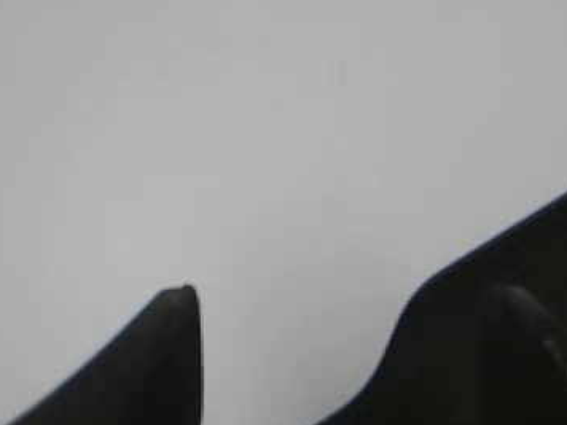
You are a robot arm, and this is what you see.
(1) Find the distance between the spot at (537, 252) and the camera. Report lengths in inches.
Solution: 40
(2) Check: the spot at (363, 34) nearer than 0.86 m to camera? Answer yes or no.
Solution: yes
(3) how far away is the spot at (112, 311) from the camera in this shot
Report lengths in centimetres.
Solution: 33
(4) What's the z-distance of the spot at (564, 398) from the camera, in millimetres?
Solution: 87
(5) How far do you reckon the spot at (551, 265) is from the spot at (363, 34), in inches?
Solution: 28
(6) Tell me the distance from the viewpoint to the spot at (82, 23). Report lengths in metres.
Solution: 0.38
